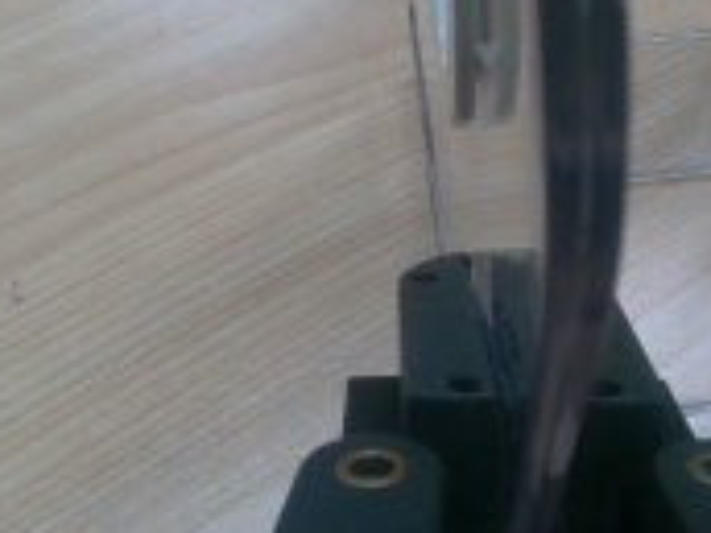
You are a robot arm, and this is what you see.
Q1. How much distance separates the camera from the spot at pixel (39, 138)?
A1. 0.223 m

Q2. Which one is closer to the lens, the spot at pixel (225, 88) or the spot at pixel (688, 208), in this image?
A2. the spot at pixel (688, 208)

Q3. Tell me the distance from the viewpoint to the spot at pixel (303, 283).
A3. 0.194 m

Q4. How long would a straight line from the spot at pixel (39, 138) to the spot at pixel (307, 105) be?
A4. 0.064 m

Q5. When you look at this picture and think about how far things are from the camera, which would you say is nearer, the spot at pixel (489, 373) or the spot at pixel (113, 245)?
A5. the spot at pixel (489, 373)

